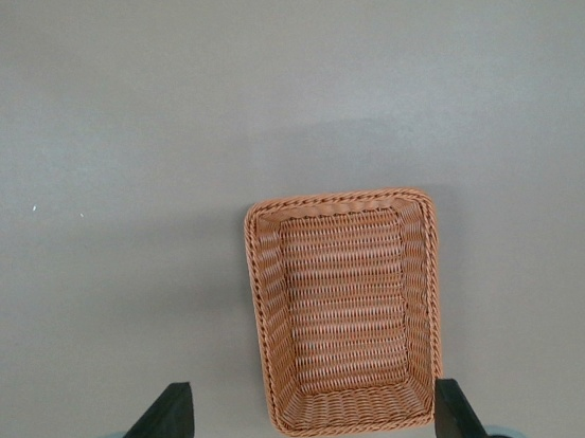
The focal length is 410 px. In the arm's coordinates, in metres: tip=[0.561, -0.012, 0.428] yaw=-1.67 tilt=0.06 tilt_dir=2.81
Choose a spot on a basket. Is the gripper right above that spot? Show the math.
Basket: pixel (342, 262)
Going straight down, the gripper lands at: (335, 228)
Offset right in the picture: about 0.010 m
Offset up in the picture: about -0.049 m
Picture right, in the arm's axes = (cos(yaw), sin(yaw)) = (cos(-1.67), sin(-1.67)) = (-0.099, -0.995)
Picture up, in the arm's axes = (-sin(yaw), cos(yaw)) = (0.995, -0.099)
Move = offset right * picture right + offset up * picture up = 0.010 * (-0.099, -0.995) + (-0.049) * (0.995, -0.099) = (-0.050, -0.005) m
Target = tip + move = (0.561, -0.012) + (-0.050, -0.005) = (0.511, -0.017) m
Distance to move = sqrt((-0.050)^2 + (-0.005)^2) = 0.050 m
Lined up (within 0.02 m)? 0.050 >= 0.02, so no
